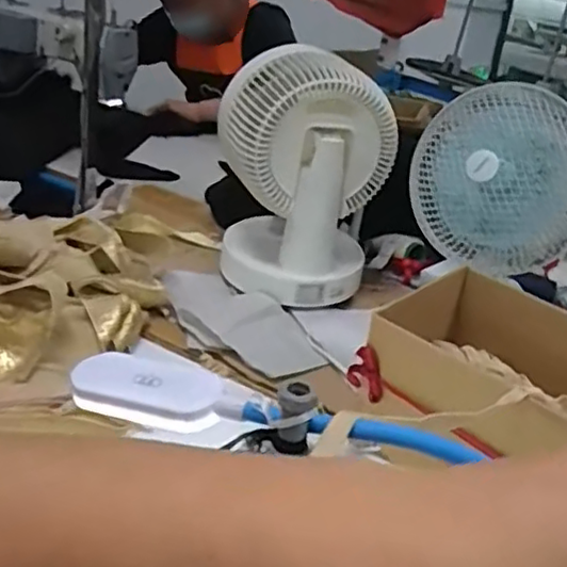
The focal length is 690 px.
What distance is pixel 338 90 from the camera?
828 millimetres

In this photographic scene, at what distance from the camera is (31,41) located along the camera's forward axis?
5.075ft

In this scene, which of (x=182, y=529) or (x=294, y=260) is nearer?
(x=182, y=529)

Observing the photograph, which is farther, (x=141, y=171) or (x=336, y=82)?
(x=141, y=171)

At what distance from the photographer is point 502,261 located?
2.547 ft

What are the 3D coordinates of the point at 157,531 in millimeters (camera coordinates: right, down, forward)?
(-34, 67, 204)

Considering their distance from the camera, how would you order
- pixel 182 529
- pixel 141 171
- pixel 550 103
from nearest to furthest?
pixel 182 529, pixel 550 103, pixel 141 171

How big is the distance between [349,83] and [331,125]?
5.6cm

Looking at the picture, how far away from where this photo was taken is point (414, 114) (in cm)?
101.0

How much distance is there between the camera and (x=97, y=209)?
1.05 meters

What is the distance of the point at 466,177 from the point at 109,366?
50.4 cm

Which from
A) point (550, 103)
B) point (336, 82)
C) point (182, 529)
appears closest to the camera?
point (182, 529)

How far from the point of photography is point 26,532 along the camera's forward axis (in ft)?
0.69

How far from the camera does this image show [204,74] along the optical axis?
1986 mm

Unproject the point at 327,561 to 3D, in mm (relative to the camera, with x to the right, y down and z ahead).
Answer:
(12, 73, 193)

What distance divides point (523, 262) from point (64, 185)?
81.7 centimetres

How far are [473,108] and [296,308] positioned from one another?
1.109 ft

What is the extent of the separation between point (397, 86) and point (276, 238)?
11.61 inches

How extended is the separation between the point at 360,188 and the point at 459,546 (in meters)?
0.73

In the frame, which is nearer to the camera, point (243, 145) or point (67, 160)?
point (243, 145)

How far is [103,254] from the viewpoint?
0.90 m

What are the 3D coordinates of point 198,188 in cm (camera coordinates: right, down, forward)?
(-17.3, -20.0, 144.0)

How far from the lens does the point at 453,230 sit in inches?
30.47
